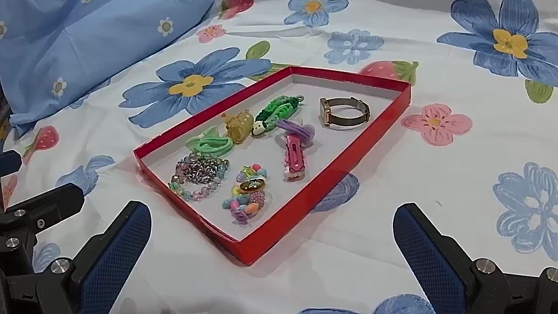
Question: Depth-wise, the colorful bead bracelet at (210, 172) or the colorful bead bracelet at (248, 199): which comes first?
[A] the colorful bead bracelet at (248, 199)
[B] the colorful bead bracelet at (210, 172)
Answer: [A] the colorful bead bracelet at (248, 199)

